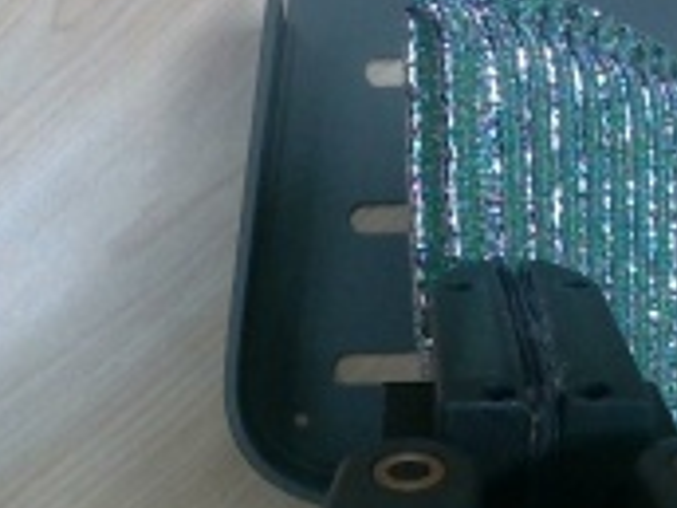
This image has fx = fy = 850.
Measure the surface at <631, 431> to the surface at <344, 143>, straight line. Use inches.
6.5 in
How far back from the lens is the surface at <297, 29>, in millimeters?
237 mm
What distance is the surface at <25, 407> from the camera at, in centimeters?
22.8 cm
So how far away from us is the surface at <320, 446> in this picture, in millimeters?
224 mm
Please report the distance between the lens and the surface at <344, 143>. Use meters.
0.233 m
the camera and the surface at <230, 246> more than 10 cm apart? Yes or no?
yes
